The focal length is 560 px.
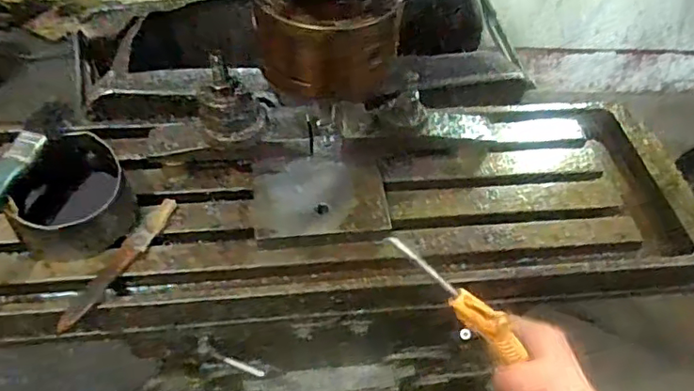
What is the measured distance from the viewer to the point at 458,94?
703 mm

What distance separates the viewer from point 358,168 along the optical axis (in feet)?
1.93

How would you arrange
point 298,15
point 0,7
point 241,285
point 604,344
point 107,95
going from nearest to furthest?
point 298,15, point 241,285, point 107,95, point 0,7, point 604,344

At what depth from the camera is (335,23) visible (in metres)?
0.42

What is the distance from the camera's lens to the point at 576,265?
54.4 centimetres

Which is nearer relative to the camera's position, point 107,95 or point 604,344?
point 107,95

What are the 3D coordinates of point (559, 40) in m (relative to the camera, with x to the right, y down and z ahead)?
(0.699, -0.510, 1.855)

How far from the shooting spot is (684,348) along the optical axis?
5.016 ft

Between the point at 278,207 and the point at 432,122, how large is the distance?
183 millimetres

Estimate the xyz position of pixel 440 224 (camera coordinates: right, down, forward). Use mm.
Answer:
(93, 28, 557)

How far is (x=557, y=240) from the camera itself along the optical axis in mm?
544

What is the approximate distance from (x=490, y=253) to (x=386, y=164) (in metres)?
0.14

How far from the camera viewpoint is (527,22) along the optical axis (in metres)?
1.80

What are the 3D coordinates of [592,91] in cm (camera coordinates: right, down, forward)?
(88.6, -37.4, 202.8)

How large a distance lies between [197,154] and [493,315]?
12.99 inches

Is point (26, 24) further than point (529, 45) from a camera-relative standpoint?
No

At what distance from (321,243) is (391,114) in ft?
0.50

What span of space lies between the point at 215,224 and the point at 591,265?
36.5 cm

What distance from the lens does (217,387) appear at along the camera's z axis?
0.64m

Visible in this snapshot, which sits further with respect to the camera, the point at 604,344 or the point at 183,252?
the point at 604,344

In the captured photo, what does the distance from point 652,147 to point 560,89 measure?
146.8 centimetres

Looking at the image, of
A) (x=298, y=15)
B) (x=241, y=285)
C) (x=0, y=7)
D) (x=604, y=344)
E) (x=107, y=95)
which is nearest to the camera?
(x=298, y=15)

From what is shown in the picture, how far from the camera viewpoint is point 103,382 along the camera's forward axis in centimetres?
128.7
